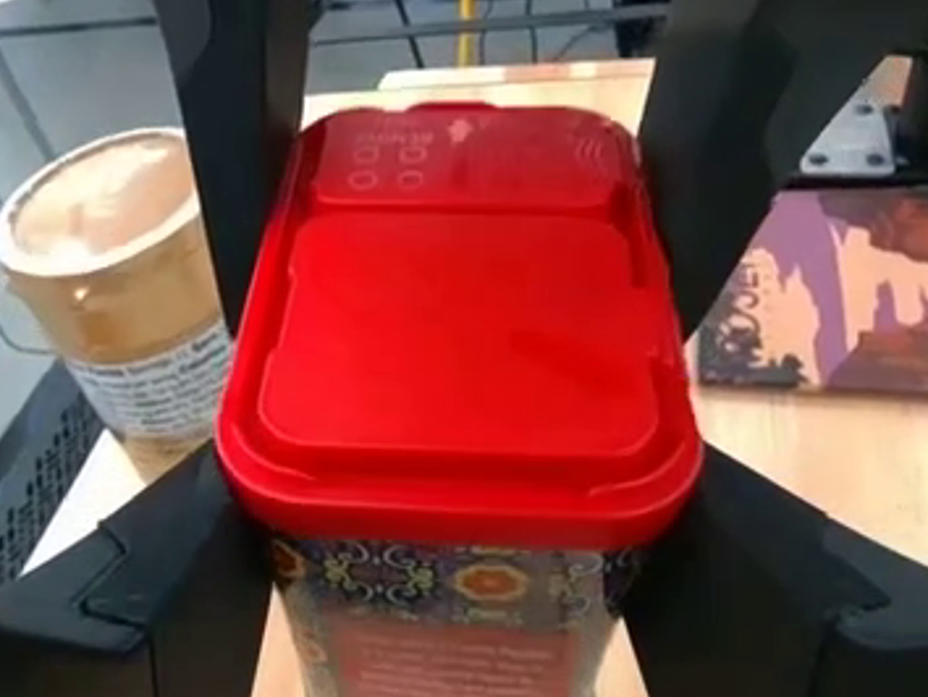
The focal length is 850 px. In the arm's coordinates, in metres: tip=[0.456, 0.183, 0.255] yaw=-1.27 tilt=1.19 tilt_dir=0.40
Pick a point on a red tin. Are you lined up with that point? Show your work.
Red tin: at (457, 391)
Going straight down, the gripper lands at: (444, 455)
Gap right in the image ≈ 0.005 m
Gap up in the image ≈ -0.014 m (measured in the arm's xy plane; from this camera angle, the point appears above the landing spot)
Image right, in the arm's axes = (cos(yaw), sin(yaw)) = (cos(-1.27), sin(-1.27)) = (0.296, -0.955)
Image up, in the arm's axes = (-sin(yaw), cos(yaw)) = (0.955, 0.296)
Move = gap right × image right + gap up × image up = 0.005 × (0.296, -0.955) + (-0.014) × (0.955, 0.296) = (-0.012, -0.009) m
Goal = tip + move = (0.456, 0.183) + (-0.012, -0.009) = (0.444, 0.174) m
Length of the move = √((-0.012)² + (-0.009)²) = 0.015 m
Lined up (within 0.02 m)? 0.015 < 0.02, so yes
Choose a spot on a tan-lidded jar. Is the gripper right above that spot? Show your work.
Tan-lidded jar: at (119, 273)
Going straight down, the gripper lands at: (444, 455)
Gap right in the image ≈ -0.114 m
Gap up in the image ≈ 0.150 m
Image right, in the arm's axes = (cos(yaw), sin(yaw)) = (cos(-1.27), sin(-1.27)) = (0.296, -0.955)
Image up, in the arm's axes = (-sin(yaw), cos(yaw)) = (0.955, 0.296)
Move = gap right × image right + gap up × image up = -0.114 × (0.296, -0.955) + 0.150 × (0.955, 0.296) = (0.110, 0.153) m
Goal = tip + move = (0.456, 0.183) + (0.110, 0.153) = (0.566, 0.336) m
Length of the move = √(0.110² + 0.153²) = 0.188 m
Lined up (within 0.02 m)? 0.188 ≥ 0.02, so no
